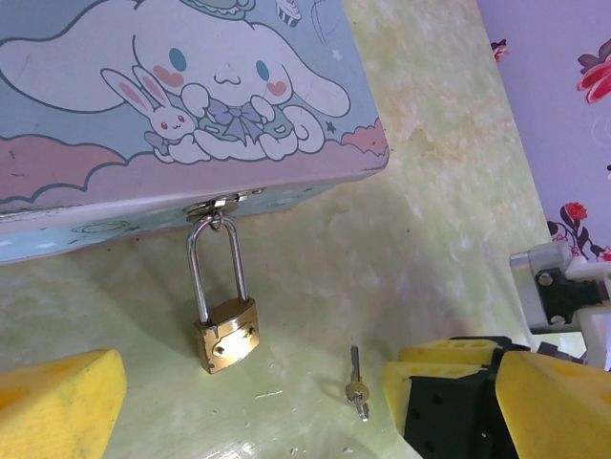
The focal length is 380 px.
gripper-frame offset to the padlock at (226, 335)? Left 3.7 cm, down 5.1 cm, forward 5.4 cm.
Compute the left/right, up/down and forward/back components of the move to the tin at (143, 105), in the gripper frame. Left 5.0 cm, up 5.0 cm, forward 4.5 cm.
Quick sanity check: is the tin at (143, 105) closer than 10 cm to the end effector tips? Yes.
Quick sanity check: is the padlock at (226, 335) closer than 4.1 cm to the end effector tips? No.
